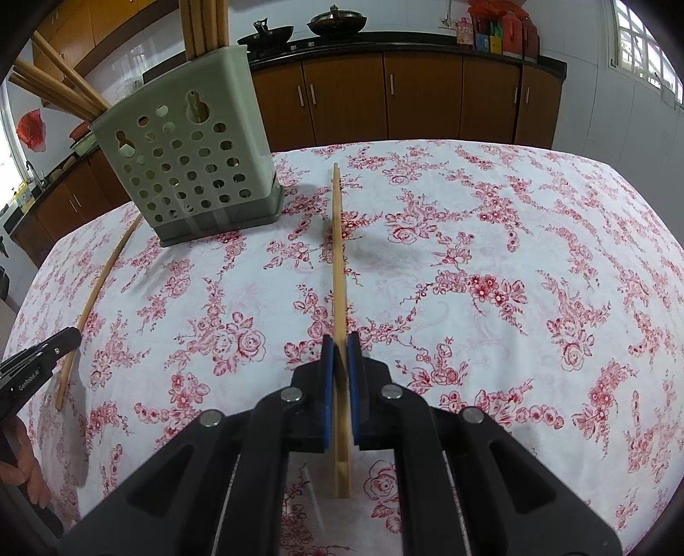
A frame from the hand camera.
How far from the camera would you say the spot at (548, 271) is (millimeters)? 144 mm
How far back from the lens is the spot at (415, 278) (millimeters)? 155 mm
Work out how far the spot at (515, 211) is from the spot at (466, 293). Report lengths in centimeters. 11.3 cm
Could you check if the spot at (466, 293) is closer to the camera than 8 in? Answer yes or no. yes
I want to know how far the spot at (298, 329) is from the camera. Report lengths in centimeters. 14.1 cm
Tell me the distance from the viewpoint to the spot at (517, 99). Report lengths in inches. 38.1 in
